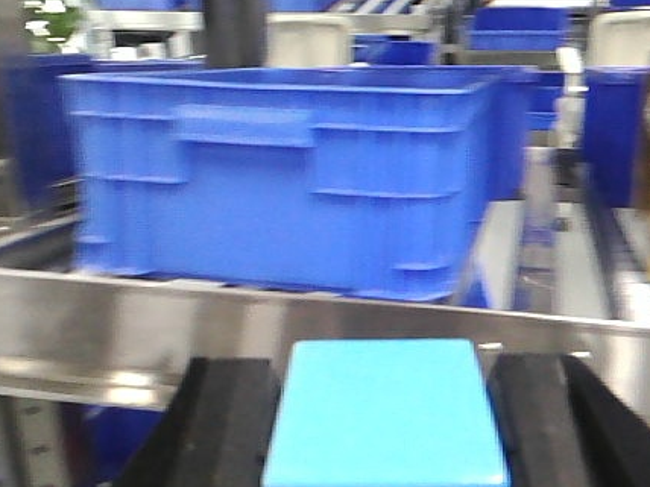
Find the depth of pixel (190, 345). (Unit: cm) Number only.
56.1

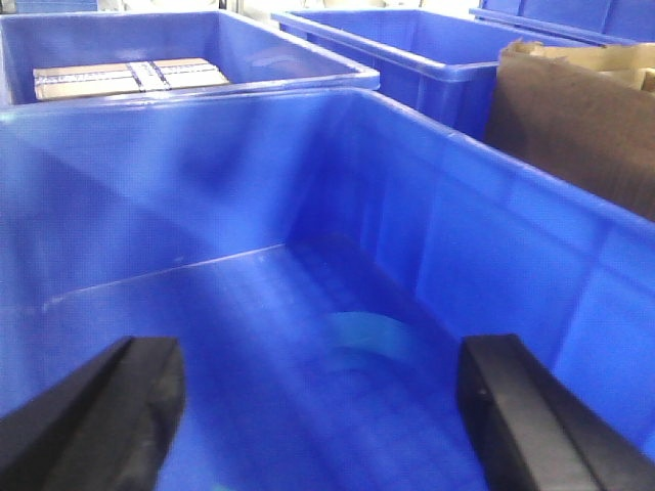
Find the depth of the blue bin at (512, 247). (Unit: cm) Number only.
33.9

